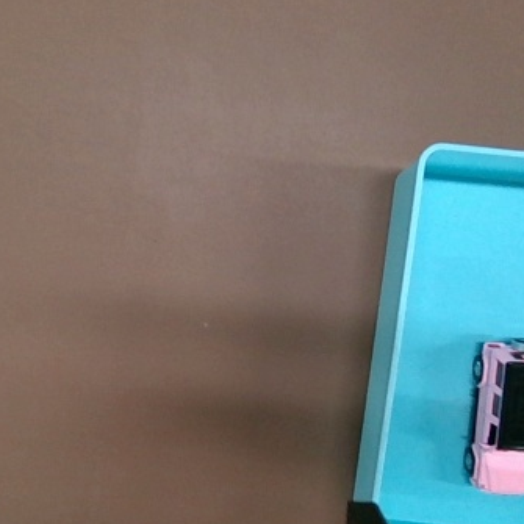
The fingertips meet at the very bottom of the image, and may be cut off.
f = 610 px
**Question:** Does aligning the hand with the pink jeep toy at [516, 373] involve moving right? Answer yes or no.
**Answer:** Yes.

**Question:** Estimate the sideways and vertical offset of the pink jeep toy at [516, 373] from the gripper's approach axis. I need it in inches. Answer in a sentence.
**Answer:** Aligning the claw with the pink jeep toy at [516, 373] in the end effector's frame takes 9.6 inches to the right and 1.2 inches down.

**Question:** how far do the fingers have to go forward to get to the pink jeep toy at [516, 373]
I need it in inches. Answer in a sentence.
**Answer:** Along where the gripper points, the separation between its tips and the pink jeep toy at [516, 373] is 11.3 inches.

